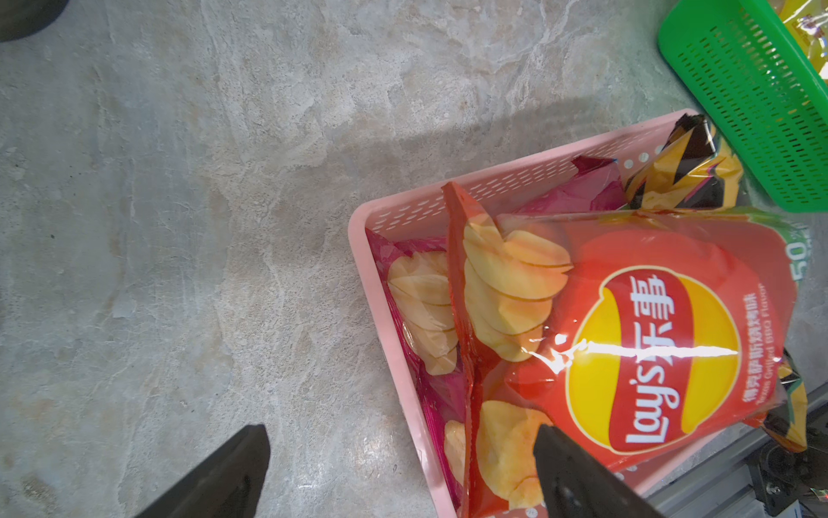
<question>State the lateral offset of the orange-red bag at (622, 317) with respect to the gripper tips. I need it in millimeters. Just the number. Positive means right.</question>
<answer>+90</answer>
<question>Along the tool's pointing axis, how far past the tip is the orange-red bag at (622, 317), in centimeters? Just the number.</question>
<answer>3.5</answer>
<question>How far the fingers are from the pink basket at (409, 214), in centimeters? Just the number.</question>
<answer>13.7</answer>
